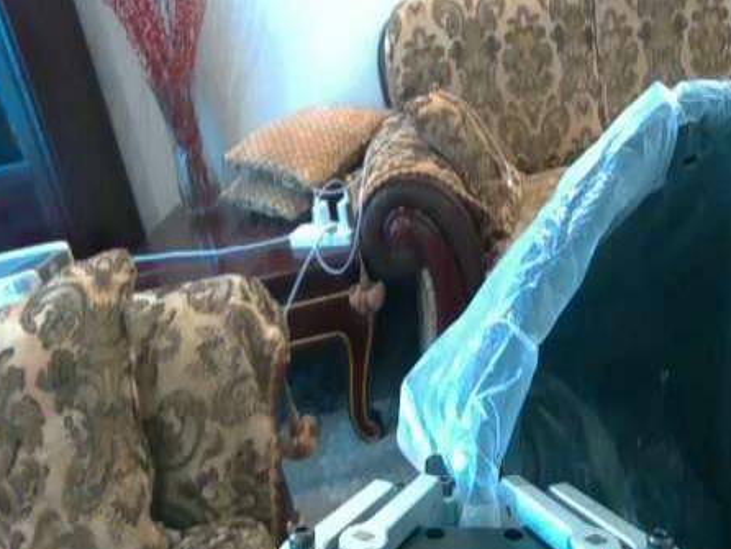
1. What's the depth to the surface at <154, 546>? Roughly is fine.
84 cm.
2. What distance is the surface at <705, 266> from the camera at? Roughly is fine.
23 cm.
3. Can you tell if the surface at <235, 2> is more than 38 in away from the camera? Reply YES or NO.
YES.
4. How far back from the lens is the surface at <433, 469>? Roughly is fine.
16 cm.
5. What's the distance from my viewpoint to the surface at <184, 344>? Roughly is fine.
93 cm.
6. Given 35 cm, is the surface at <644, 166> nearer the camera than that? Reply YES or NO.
YES.
